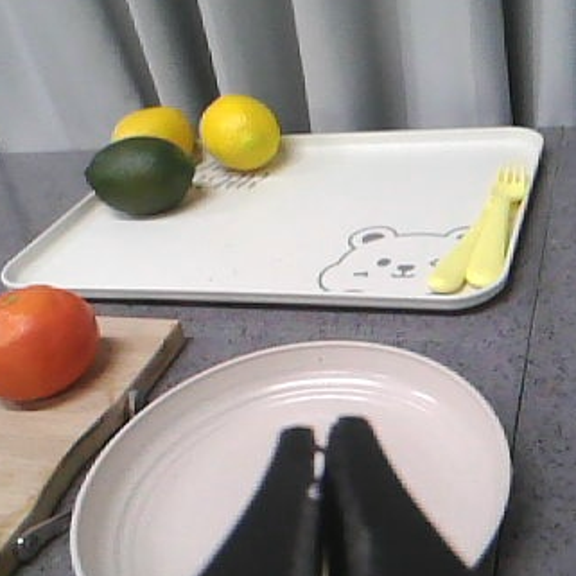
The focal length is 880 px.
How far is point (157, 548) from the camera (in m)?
0.401
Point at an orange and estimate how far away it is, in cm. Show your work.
Pixel: (31, 340)
Edges: (18, 289), (45, 396)
Size in pixels = sqrt((45 - 18)^2 + (396 - 289)^2) = 110 px
Actual size ≈ 6.2 cm
Distance from the camera = focal length * actual size / size in pixels = 880 * 6.2 / 110 = 49.6 cm
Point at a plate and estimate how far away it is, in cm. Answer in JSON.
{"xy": [167, 490], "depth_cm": 43.3}
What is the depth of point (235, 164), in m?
0.750
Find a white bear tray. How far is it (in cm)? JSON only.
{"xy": [350, 218], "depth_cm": 65.9}
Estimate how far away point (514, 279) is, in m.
0.554
